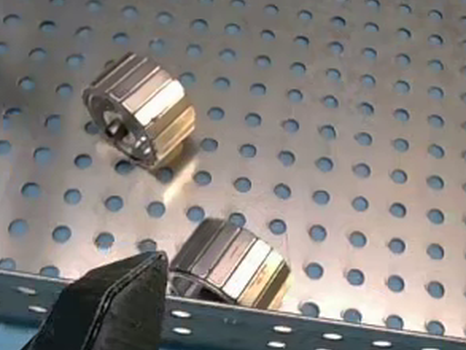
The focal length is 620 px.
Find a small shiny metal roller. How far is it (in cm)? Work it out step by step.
Position in the image: (140, 108)
Edge pixels: (102, 73), (180, 145)
Span in pixels = sqrt((180 - 102)**2 + (145 - 73)**2) = 106 px
Actual span ~ 3.5 cm
Depth = focal length * actual span / span in pixels = 620 * 3.5 / 106 = 20.5 cm
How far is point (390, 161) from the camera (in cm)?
24.2
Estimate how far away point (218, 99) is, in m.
0.24
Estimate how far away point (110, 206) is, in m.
0.22
